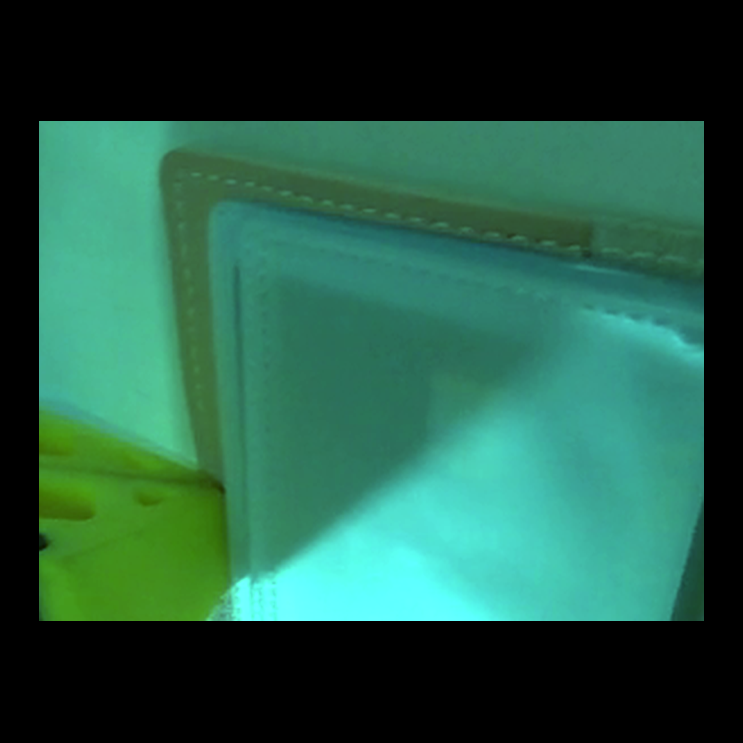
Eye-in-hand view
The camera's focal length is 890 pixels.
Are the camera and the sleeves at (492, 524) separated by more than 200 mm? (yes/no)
No.
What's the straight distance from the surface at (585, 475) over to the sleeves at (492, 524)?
The surface at (585, 475) and the sleeves at (492, 524) sit about 13 mm from each other.
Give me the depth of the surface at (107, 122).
The surface at (107, 122) has a depth from the camera of 128 mm.
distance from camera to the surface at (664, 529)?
Measured from the camera, the surface at (664, 529) is 81 mm away.
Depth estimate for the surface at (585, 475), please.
The camera is separated from the surface at (585, 475) by 84 mm.
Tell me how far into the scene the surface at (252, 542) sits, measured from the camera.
Looking through the camera, the surface at (252, 542) is about 118 mm away.
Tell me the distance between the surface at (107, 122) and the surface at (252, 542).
The real-world distance between the surface at (107, 122) and the surface at (252, 542) is approximately 62 mm.
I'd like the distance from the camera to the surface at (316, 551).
The surface at (316, 551) lies at roughly 111 mm from the camera.
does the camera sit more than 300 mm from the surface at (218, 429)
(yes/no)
No.
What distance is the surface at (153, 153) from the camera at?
The surface at (153, 153) lies at roughly 125 mm from the camera.
